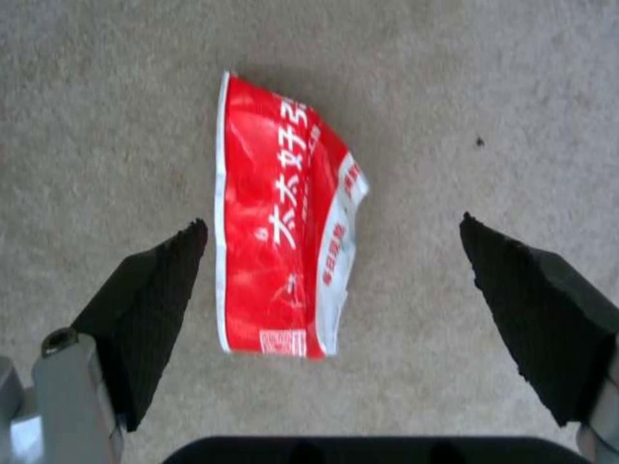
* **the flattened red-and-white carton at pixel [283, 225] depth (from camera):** 22.5 cm.
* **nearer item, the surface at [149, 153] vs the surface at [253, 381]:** The surface at [149, 153].
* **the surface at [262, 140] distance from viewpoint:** 20.3 cm.
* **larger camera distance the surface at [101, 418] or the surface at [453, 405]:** The surface at [453, 405].
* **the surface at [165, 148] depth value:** 21.5 cm.
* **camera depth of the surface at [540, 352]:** 8.7 cm.
